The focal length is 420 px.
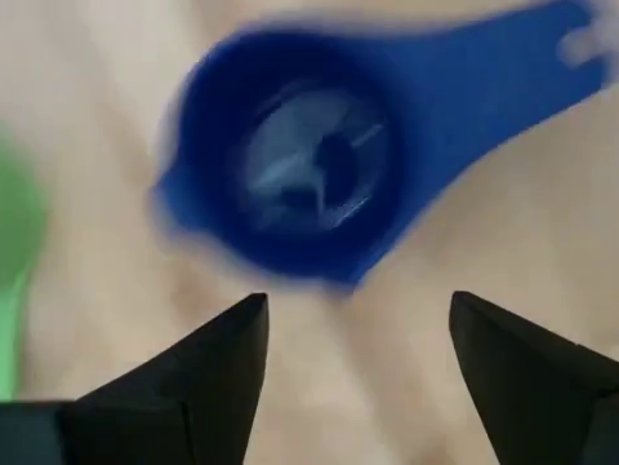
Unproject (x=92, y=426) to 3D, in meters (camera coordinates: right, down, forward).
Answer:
(-0.018, 0.016, 0.036)

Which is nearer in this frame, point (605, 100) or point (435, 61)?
point (435, 61)

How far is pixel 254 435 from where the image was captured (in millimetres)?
191

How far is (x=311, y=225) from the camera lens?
0.450 ft

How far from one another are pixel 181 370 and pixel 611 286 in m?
0.173

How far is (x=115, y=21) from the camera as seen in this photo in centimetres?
16.5

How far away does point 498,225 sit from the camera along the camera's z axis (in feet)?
0.536

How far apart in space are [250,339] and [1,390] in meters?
0.187

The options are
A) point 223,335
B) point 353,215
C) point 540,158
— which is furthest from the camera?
point 540,158

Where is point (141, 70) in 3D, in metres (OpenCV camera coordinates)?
(-0.066, -0.064, 0.167)

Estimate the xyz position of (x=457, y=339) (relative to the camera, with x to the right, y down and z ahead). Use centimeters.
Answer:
(3.5, 2.6, 9.9)

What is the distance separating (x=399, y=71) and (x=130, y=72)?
11.1 centimetres

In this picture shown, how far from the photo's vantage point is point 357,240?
0.422 feet

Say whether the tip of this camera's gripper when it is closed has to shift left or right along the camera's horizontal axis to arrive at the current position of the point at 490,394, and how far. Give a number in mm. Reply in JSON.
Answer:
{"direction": "right", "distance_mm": 22}

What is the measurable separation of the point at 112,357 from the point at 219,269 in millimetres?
66

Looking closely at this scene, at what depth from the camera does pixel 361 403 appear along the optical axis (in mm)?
183

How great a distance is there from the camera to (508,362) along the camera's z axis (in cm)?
7.6

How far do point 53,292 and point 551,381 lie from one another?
7.71 inches

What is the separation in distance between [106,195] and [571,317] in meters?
0.200

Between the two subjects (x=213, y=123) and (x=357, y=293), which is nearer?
(x=213, y=123)

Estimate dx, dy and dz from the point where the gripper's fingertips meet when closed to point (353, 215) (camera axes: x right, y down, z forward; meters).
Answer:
(0.000, -0.026, 0.026)

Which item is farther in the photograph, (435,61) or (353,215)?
(353,215)

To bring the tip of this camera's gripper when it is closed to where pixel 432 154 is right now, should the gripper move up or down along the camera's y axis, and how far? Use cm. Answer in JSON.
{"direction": "up", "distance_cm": 4.2}

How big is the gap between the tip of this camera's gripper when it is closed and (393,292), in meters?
0.067

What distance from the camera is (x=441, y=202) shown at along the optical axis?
0.164 meters

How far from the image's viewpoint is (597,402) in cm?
5.4

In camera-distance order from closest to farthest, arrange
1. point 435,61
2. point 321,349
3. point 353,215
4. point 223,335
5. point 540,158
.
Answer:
point 223,335 → point 435,61 → point 353,215 → point 540,158 → point 321,349
